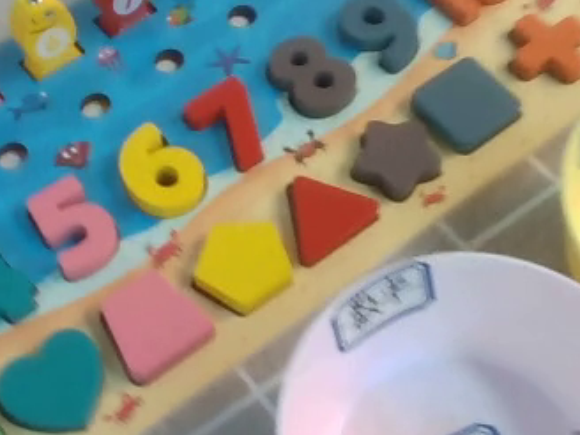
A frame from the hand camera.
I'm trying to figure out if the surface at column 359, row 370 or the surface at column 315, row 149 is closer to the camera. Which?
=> the surface at column 359, row 370
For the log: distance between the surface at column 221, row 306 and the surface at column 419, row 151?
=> ~10.2 cm
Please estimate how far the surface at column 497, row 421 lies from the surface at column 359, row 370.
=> ~5.0 cm
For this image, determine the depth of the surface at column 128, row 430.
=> ~37.2 cm
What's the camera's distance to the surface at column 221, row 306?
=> ~39.6 cm
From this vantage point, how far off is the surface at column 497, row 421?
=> ~36.9 cm
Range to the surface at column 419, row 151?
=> ~42.7 cm
